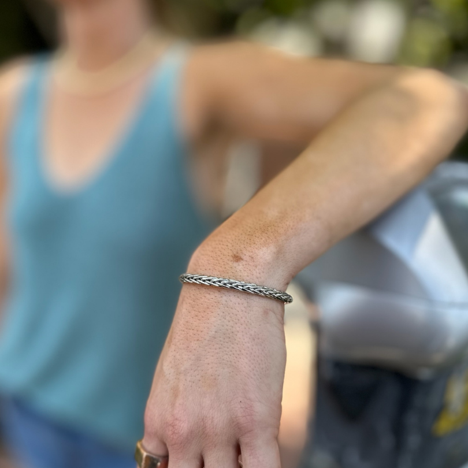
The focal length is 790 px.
> Tell me by how much the point at (x=398, y=266) is farther from the camera than the gold ring at (x=149, y=458). [centimeters] Return JSON.
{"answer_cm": 8.7}
> What's the camera depth reading for the silver braided bracelet? [centimeters] Return JSON.
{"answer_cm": 44.4}
> What is the depth value of the point at (x=222, y=249)? [centimeters] Return JSON.
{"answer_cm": 45.7}
> Not the pixel distance, the real one: how far is the gold ring at (x=149, y=458) from the silver braided bracelet at (x=236, y=286)? [centimeters] Return JSON.
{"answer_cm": 10.9}
> Can you tell how far the point at (x=338, y=375) is from the camera? [centimeters] Return JSON.
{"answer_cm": 57.9}
